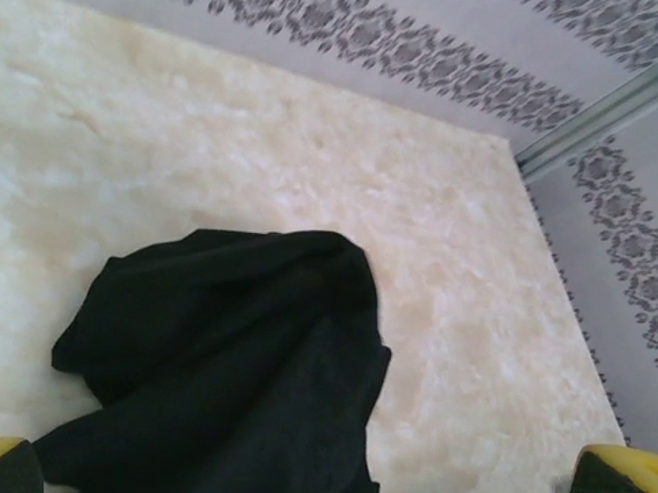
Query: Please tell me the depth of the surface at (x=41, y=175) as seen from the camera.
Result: 339 mm
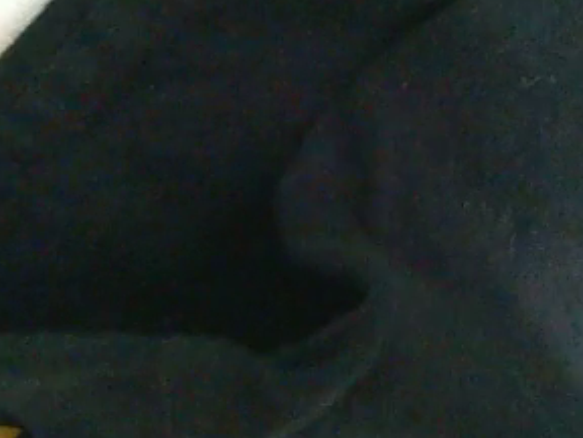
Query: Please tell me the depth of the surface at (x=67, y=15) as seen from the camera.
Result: 96 mm
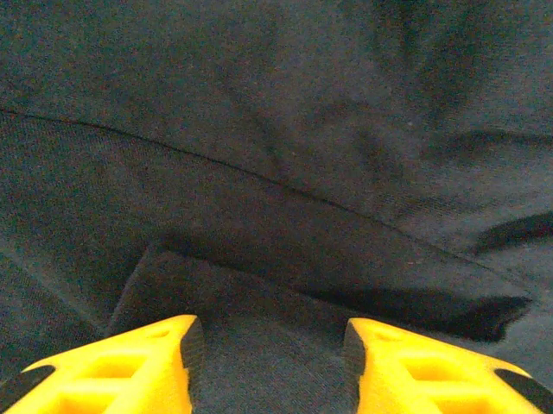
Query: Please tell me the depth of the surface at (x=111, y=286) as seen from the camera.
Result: 104 mm
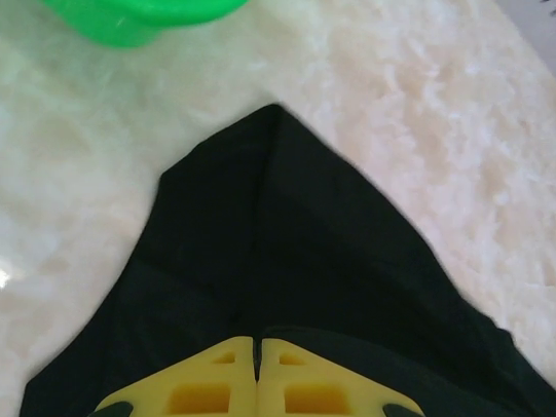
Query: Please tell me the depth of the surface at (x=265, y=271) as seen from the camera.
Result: 267 mm
